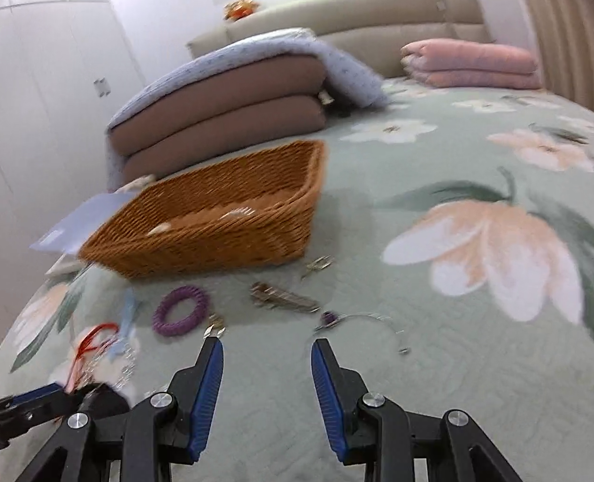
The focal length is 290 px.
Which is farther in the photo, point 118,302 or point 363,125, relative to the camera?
point 363,125

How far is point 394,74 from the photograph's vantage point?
141.9 cm

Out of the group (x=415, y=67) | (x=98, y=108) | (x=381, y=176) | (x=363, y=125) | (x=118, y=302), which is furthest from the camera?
(x=98, y=108)

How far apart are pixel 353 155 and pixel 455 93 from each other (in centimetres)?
74.5

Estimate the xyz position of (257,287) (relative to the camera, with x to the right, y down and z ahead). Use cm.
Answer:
(-3.2, 3.7, 22.8)

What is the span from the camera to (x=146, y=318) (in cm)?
24.2

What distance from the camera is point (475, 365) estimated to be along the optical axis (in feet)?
0.43

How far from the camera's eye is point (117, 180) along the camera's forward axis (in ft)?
2.58

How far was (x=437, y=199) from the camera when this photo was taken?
0.901 ft

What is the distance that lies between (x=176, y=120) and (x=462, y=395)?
801 mm

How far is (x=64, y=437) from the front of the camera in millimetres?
42

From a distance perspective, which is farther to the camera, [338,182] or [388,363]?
[338,182]

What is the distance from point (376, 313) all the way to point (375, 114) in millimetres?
649

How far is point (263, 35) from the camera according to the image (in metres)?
1.09

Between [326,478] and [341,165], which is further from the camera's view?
[341,165]

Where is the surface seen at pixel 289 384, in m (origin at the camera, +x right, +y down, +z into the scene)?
(-0.003, 0.083, 0.154)

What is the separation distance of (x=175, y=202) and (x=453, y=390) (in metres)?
0.41

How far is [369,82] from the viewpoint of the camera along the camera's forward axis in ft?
2.13

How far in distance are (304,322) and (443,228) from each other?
0.492 feet

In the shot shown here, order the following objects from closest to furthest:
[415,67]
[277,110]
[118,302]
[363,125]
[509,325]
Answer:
[509,325], [118,302], [363,125], [277,110], [415,67]

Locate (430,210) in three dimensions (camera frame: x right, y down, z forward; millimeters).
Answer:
(131, -32, 261)

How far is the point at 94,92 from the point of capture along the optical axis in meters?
1.29

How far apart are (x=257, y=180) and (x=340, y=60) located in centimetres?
48.4
